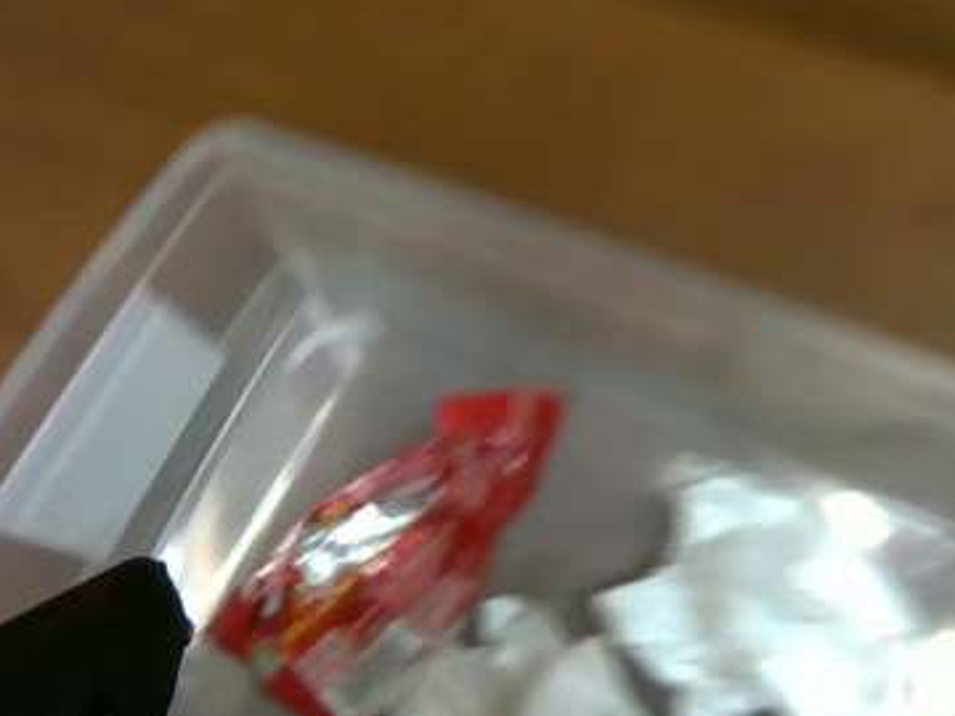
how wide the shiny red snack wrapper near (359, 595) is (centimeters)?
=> 6.0 cm.
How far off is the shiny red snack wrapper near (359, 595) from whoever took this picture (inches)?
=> 11.4 in.
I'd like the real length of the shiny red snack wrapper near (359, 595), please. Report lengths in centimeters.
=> 14.1 cm.
